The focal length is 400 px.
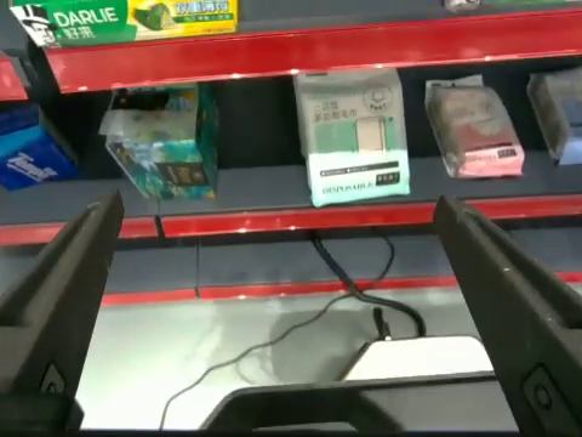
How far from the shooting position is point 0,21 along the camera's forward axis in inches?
13.84

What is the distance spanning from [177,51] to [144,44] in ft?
0.096

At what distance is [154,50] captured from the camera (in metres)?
0.352

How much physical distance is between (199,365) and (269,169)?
2.146 feet

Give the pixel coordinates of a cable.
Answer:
(347, 281)

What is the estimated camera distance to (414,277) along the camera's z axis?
1.103 meters

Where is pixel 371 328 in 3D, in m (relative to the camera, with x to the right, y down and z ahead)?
(0.226, 0.313, 1.153)

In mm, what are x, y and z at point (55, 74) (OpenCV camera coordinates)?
(-222, -136, 358)

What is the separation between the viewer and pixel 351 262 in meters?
1.091

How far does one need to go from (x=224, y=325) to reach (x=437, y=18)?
0.964 m

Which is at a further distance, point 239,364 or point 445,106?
point 239,364

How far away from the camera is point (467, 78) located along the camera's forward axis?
82.7 centimetres

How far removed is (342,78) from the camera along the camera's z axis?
70.0 centimetres

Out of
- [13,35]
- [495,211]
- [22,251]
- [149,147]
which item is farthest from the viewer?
[22,251]

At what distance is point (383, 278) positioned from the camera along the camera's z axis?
1.090m

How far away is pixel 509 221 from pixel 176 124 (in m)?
0.982

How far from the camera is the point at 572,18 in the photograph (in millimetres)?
372

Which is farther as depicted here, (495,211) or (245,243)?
(245,243)
